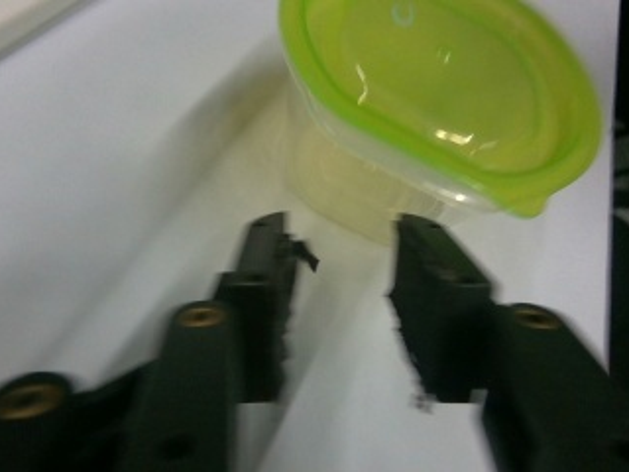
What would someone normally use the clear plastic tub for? Storing food
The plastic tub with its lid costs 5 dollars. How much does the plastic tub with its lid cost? 5 dollars
Compute the depth difference, the point at <299, 380> minus the point at <457, 250>. Give it in millimetres. Answer in a sentence. Depth-wise, the point at <299, 380> exceeds the point at <457, 250> by 45 millimeters.
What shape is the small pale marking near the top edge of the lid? Circle
Depth reading at the point at <42, 158> in millimetres? Answer in a sentence. Measured from the camera, the point at <42, 158> is 143 millimeters away.
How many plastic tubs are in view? Just one
